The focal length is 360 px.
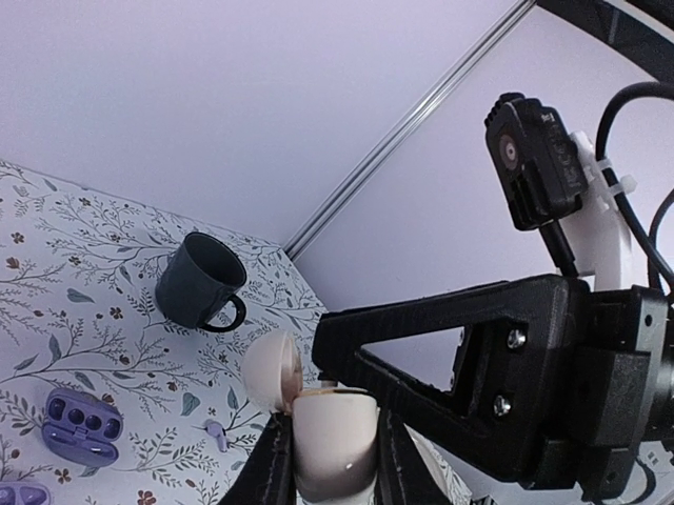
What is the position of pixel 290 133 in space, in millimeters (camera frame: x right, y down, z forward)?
(-80, -210, 631)

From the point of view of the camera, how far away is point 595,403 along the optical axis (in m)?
0.072

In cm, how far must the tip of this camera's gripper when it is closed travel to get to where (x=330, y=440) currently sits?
2.0

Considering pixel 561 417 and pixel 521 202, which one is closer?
pixel 561 417

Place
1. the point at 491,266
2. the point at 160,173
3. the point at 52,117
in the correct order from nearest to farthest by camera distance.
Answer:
the point at 52,117
the point at 160,173
the point at 491,266

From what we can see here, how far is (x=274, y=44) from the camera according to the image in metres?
0.476

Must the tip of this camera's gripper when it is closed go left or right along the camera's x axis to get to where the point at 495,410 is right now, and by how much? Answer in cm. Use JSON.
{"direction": "right", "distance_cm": 4.7}

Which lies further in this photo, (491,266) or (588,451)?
(491,266)

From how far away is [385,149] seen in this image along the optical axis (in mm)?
807

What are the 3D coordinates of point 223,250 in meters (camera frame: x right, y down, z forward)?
(-0.142, 0.004, 0.448)

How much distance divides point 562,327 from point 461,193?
2.237 ft

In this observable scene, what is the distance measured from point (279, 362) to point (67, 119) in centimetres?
47.3

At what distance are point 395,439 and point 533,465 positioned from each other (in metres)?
0.047

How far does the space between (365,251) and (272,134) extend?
340 millimetres

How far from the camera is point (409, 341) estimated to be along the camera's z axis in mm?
719

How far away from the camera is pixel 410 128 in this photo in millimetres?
792

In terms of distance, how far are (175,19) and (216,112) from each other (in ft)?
0.544

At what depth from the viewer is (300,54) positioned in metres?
0.515

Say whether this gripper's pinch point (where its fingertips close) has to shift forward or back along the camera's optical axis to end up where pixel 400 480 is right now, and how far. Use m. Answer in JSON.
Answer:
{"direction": "back", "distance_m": 0.030}

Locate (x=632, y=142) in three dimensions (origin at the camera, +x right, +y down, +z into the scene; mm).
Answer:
(618, -219, 543)

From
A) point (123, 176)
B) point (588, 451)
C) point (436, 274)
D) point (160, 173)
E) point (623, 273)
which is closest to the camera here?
point (588, 451)

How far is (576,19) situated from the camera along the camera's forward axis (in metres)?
1.755

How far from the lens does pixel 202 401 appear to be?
0.337m

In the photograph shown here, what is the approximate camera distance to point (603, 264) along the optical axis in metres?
0.106

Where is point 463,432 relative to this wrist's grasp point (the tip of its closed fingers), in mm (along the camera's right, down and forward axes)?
(38, 3, -1)

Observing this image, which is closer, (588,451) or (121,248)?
(588,451)

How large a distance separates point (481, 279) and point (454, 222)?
0.132 metres
